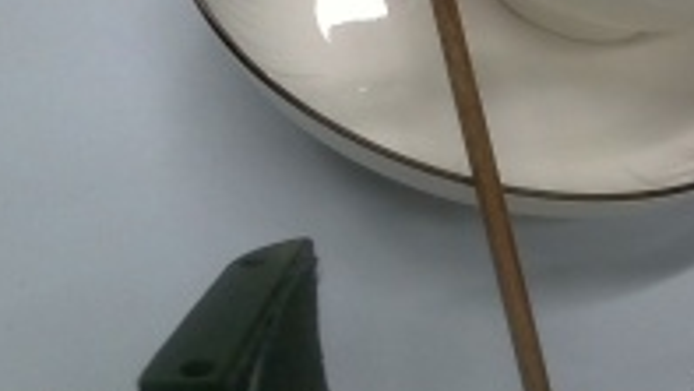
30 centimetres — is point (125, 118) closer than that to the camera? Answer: Yep.
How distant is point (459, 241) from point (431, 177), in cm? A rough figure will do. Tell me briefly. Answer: From point (431, 177) to point (459, 241) it is 3 centimetres.
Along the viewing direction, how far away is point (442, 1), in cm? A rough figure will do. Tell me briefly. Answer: Relative to the camera, point (442, 1) sits at a depth of 18 centimetres.
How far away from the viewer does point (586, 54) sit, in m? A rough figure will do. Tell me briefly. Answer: The depth of point (586, 54) is 0.22 metres.
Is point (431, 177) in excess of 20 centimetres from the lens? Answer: Nope.
